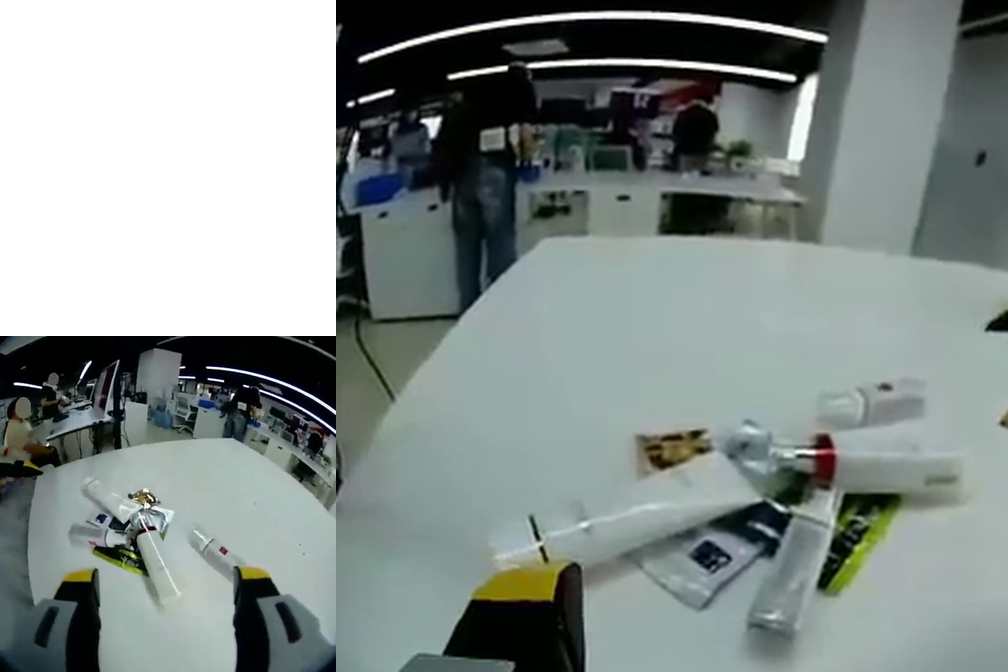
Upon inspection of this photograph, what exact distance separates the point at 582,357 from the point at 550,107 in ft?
18.259

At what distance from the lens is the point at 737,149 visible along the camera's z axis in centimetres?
491.8

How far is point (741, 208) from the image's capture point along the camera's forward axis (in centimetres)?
330.7

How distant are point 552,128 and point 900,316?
5507mm

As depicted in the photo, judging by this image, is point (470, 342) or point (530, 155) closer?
point (470, 342)

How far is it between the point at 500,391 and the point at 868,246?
2.790 meters

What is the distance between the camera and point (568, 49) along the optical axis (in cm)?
511.8

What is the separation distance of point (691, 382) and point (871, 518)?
23.8 cm

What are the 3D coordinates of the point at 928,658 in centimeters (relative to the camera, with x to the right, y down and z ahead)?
(12.8, 18.3, 17.2)

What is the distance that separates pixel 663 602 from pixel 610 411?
20.9 cm

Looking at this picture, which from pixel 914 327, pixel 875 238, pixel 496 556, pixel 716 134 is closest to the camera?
pixel 496 556

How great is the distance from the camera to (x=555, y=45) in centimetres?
492.4

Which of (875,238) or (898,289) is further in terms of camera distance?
(875,238)

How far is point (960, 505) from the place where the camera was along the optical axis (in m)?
0.282

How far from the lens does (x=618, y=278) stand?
31.59 inches

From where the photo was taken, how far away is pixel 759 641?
204 millimetres

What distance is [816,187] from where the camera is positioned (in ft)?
8.954

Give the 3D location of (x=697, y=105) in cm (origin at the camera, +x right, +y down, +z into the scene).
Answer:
(8.9, -213.7, 381.5)

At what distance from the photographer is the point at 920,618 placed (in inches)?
7.83

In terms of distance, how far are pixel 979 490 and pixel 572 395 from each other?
391 mm

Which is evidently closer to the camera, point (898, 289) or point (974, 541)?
point (974, 541)

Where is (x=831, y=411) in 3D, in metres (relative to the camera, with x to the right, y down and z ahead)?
(0.146, 0.071, 0.392)

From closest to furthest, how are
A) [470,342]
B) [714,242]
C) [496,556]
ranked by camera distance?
[496,556], [470,342], [714,242]
